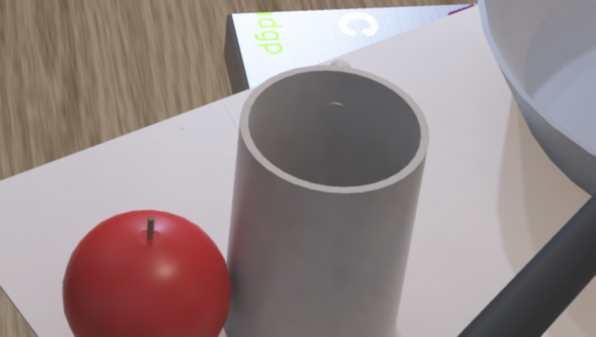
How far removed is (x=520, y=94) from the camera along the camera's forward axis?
85.5 centimetres

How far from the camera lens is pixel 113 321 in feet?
2.45

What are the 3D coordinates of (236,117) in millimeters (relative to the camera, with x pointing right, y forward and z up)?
(-27, 897, 22)

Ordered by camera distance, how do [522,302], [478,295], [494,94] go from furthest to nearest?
[494,94]
[478,295]
[522,302]

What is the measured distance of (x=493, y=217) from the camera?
86.5cm

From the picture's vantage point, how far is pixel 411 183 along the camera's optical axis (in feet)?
2.42

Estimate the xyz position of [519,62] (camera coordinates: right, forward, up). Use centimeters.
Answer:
(9.9, 92.6, 4.7)

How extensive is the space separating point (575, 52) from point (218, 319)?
0.26 m

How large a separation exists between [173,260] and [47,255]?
0.09 metres

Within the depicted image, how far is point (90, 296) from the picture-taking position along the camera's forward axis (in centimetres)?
75.1

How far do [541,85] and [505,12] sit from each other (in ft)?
0.12

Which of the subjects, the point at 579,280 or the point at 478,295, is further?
the point at 478,295

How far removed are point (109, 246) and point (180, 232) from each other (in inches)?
1.05

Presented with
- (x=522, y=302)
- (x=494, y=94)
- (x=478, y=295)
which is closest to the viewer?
(x=522, y=302)

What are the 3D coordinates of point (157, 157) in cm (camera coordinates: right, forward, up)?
(-5.9, 87.4, 0.5)

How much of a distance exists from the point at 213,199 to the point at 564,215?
0.15 m

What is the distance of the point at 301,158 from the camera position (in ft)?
2.62

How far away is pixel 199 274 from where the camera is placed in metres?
0.76

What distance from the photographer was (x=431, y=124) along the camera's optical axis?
90.5 cm

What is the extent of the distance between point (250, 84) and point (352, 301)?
182 millimetres

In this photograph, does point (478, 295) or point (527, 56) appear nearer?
point (478, 295)

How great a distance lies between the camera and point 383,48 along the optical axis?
36.99 inches
